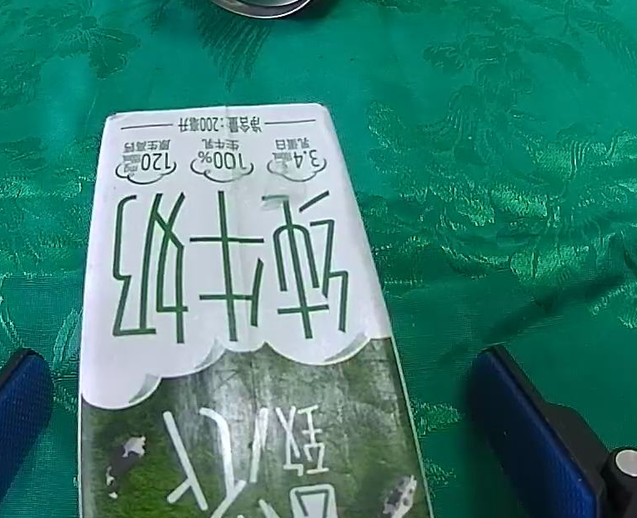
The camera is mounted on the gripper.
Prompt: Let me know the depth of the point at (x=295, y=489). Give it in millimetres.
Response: approx. 64 mm

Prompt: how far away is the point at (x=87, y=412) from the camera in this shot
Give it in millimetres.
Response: approx. 65 mm

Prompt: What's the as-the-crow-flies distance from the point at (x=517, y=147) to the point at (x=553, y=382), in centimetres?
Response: approx. 8.0 cm

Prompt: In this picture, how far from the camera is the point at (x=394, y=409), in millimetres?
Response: approx. 72 mm

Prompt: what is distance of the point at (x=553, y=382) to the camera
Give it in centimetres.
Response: approx. 11.7 cm

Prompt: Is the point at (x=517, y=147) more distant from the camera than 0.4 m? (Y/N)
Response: N

